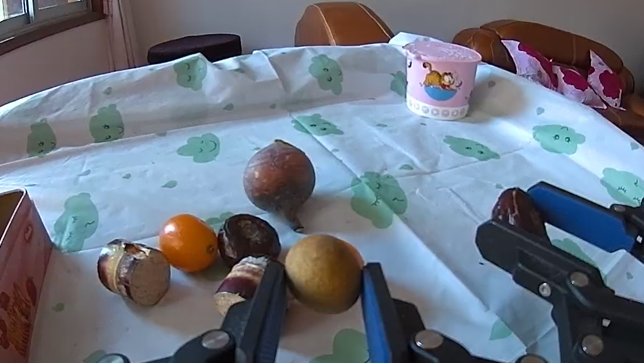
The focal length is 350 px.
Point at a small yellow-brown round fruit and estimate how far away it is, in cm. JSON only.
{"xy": [321, 264], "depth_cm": 11.0}
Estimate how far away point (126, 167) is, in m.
0.295
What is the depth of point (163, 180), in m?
0.279
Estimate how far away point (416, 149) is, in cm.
33.6
